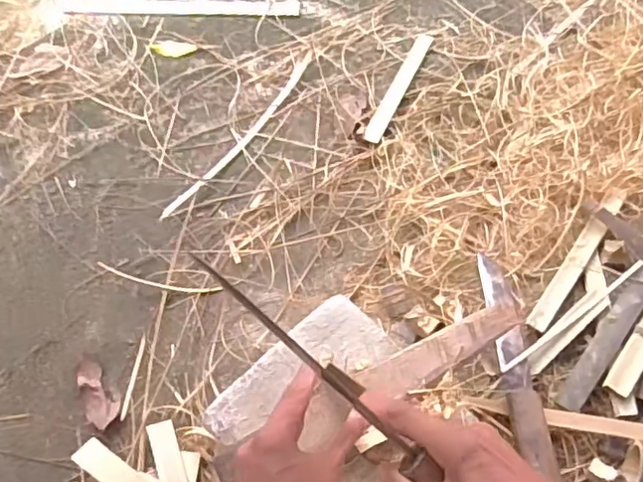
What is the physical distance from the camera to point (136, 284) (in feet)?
2.584

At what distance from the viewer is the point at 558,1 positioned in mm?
891

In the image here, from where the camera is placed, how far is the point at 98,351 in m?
0.760

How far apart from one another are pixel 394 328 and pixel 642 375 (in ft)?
0.945

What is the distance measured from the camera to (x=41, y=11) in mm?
1030

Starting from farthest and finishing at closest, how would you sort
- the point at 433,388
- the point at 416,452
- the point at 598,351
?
the point at 598,351 → the point at 433,388 → the point at 416,452

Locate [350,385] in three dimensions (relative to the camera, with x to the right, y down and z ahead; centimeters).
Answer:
(1.8, 8.8, 35.1)

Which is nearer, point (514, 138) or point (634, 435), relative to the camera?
point (634, 435)

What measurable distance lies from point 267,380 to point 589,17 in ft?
2.358

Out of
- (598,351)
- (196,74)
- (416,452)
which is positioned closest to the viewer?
(416,452)

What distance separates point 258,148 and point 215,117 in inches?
3.45

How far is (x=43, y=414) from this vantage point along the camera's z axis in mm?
727

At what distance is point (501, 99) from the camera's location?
2.651 ft

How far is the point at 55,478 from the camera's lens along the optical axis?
0.686 m

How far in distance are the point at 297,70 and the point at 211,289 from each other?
36.8 cm

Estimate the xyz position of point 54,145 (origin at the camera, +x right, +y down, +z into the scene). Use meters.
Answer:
(-0.383, -0.136, 0.911)

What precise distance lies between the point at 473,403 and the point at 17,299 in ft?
1.942

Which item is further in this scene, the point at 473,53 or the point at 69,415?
the point at 473,53

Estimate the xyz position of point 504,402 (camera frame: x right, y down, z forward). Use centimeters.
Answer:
(20.6, 18.2, 62.9)

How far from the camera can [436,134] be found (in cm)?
82.7

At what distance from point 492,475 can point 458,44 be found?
2.418ft

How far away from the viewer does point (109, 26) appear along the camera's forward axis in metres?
0.998

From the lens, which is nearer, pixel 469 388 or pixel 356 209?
pixel 469 388
